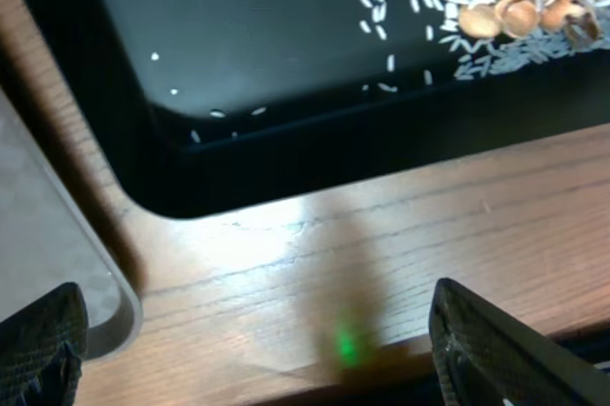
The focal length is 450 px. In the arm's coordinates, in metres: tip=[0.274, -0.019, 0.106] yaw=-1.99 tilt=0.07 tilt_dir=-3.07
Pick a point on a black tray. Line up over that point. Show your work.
Black tray: at (246, 19)
Going straight down, the gripper lands at: (241, 109)
Gap right in the image ≈ 0.002 m
Gap up in the image ≈ 0.040 m
Image right, in the arm's axes = (cos(yaw), sin(yaw)) = (cos(-1.99), sin(-1.99)) = (-0.407, -0.913)
Image up, in the arm's axes = (-sin(yaw), cos(yaw)) = (0.913, -0.407)
Move = gap right × image right + gap up × image up = 0.002 × (-0.407, -0.913) + 0.040 × (0.913, -0.407) = (0.036, -0.018) m
Target = tip + move = (0.274, -0.019) + (0.036, -0.018) = (0.310, -0.037) m
Distance to move = √(0.036² + (-0.018)²) = 0.040 m
Lined up before moving (within 0.02 m)? 0.040 ≥ 0.02, so no
